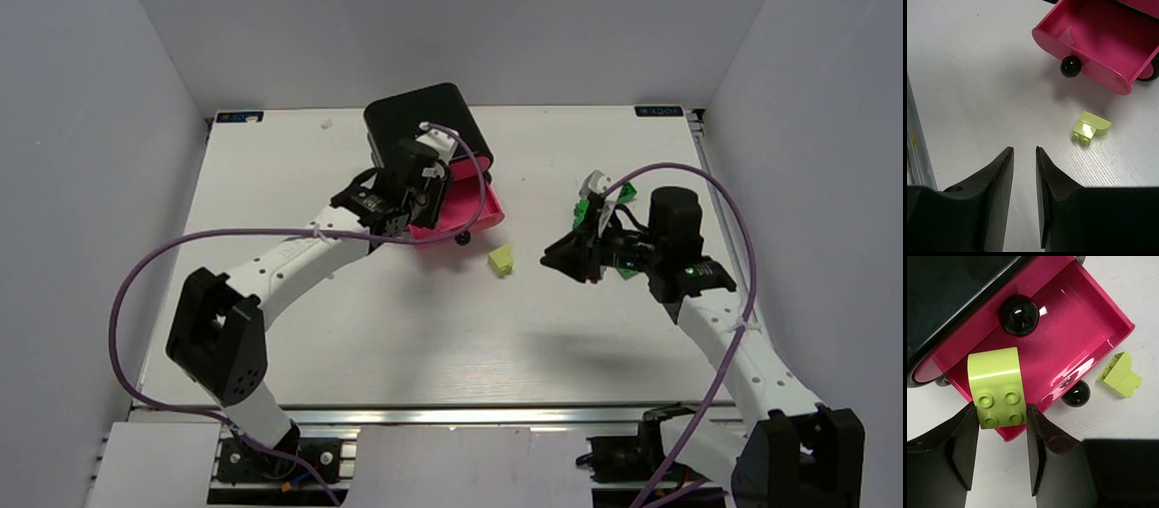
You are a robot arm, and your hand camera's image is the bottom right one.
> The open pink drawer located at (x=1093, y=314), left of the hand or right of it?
That's right.
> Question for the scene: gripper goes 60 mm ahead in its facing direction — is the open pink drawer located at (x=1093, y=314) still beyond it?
yes
